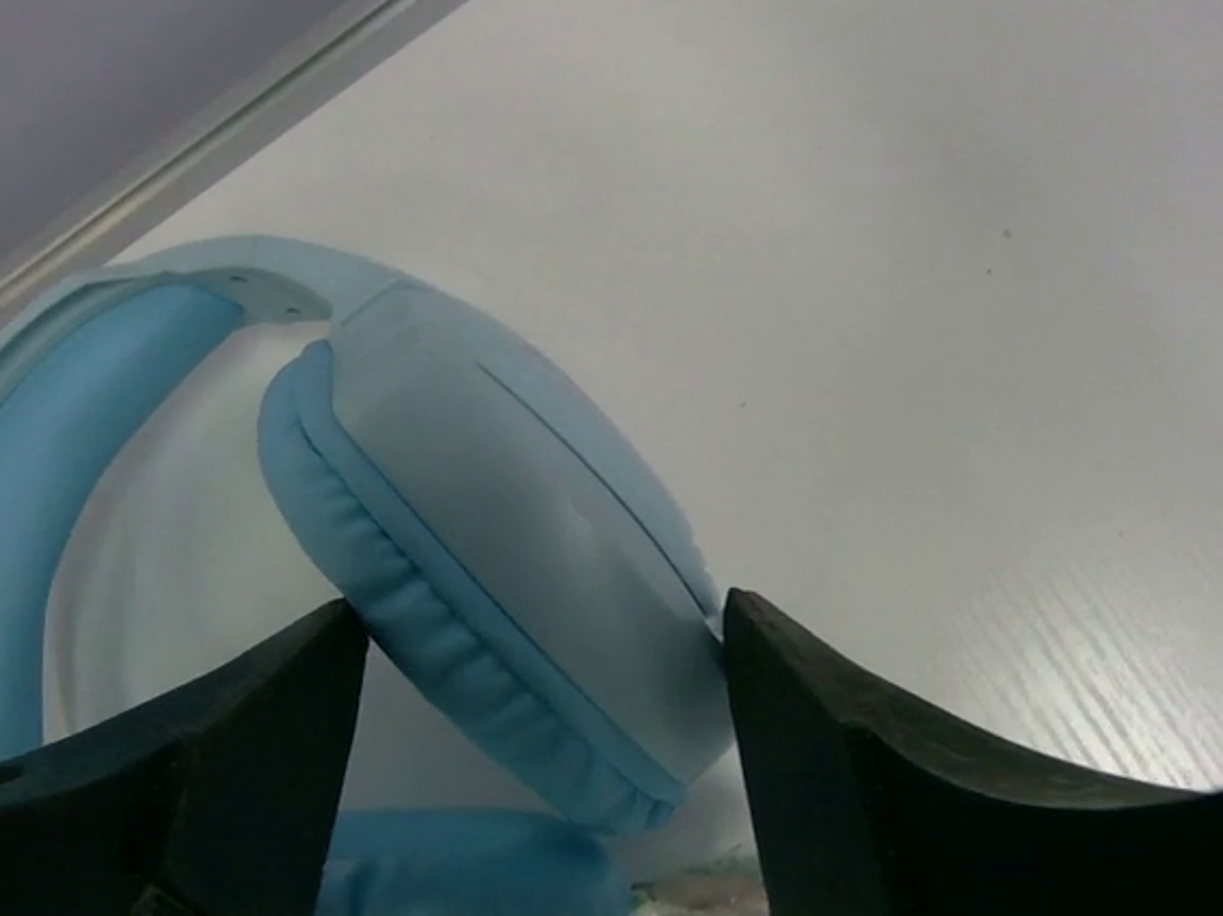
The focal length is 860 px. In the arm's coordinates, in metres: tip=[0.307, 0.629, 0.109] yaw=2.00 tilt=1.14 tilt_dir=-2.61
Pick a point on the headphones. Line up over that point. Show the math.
Headphones: at (515, 558)
Going straight down, the gripper lands at: (544, 611)
Offset right in the picture ≈ 0.001 m
Offset up in the picture ≈ 0.006 m
Picture right, in the arm's axes = (cos(yaw), sin(yaw)) = (cos(2.00), sin(2.00)) = (-0.416, 0.909)
Picture up, in the arm's axes = (-sin(yaw), cos(yaw)) = (-0.909, -0.416)
Move = offset right · picture right + offset up · picture up = 0.001 · (-0.416, 0.909) + 0.006 · (-0.909, -0.416) = (-0.006, -0.002) m
Target = tip + move = (0.307, 0.629) + (-0.006, -0.002) = (0.301, 0.627) m
Distance to move = √((-0.006)² + (-0.002)²) = 0.006 m
Already lined up (within 0.02 m)? 0.006 < 0.02, so yes
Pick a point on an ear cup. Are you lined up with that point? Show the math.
Ear cup: at (519, 709)
Going straight down, the gripper lands at: (544, 611)
Offset right in the picture ≈ -0.001 m
Offset up in the picture ≈ -0.017 m
Picture right, in the arm's axes = (cos(yaw), sin(yaw)) = (cos(2.00), sin(2.00)) = (-0.416, 0.909)
Picture up, in the arm's axes = (-sin(yaw), cos(yaw)) = (-0.909, -0.416)
Move = offset right · picture right + offset up · picture up = -0.001 · (-0.416, 0.909) + (-0.017) · (-0.909, -0.416) = (0.016, 0.006) m
Target = tip + move = (0.307, 0.629) + (0.016, 0.006) = (0.323, 0.635) m
Distance to move = √(0.016² + 0.006²) = 0.017 m
Lined up (within 0.02 m)? 0.017 < 0.02, so yes
